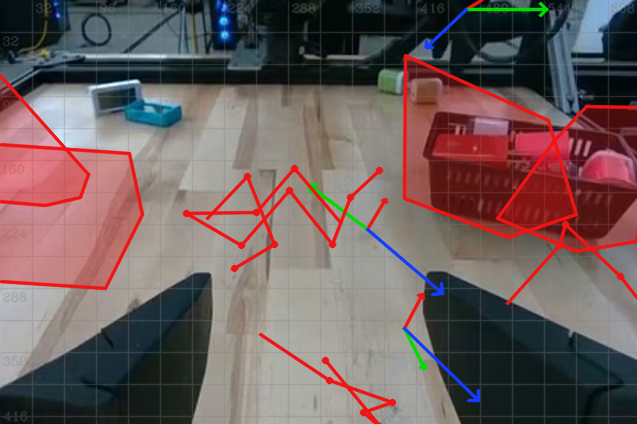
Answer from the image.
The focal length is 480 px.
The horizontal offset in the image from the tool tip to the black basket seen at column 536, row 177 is 17.1 centimetres right.
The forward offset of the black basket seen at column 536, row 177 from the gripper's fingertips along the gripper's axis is 22.8 centimetres.
